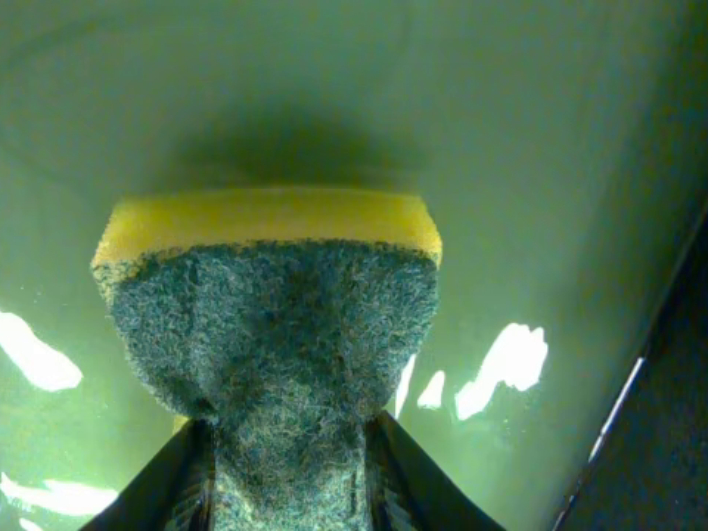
What's the camera depth reading for the sponge seen at [269, 282]? (Unit: metres) Just the number. Answer: 0.072
Need the vertical delta between the gripper's pointing axis and the sponge seen at [269, 282] in gripper coordinates. (Unit: metres) Answer: 0.038 up
Could you work out how far sideways the hand needs to shift to line up with the sponge seen at [269, 282]? (Unit: metres) Answer: 0.003 left
